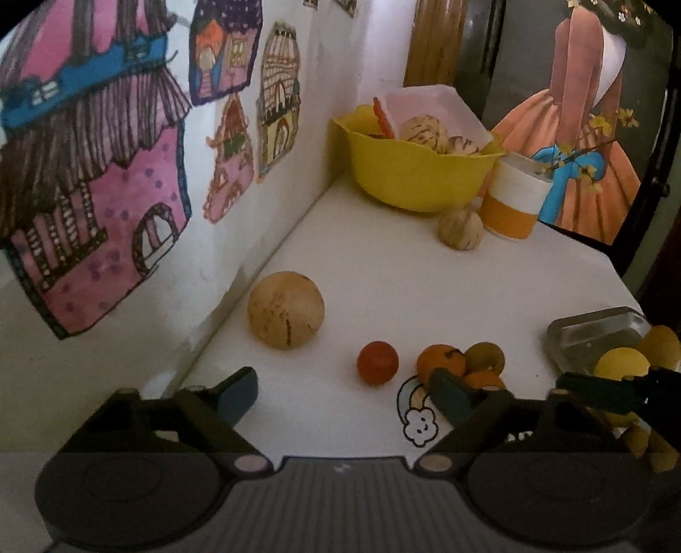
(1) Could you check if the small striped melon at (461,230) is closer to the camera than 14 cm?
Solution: No.
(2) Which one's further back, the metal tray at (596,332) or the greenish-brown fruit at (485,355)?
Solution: The metal tray.
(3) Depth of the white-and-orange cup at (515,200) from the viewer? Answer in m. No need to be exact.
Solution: 0.33 m.
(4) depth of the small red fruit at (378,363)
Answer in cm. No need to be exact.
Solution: 17 cm.
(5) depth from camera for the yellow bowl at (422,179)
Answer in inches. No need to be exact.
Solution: 12 in.
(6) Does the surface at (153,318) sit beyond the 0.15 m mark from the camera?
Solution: No.
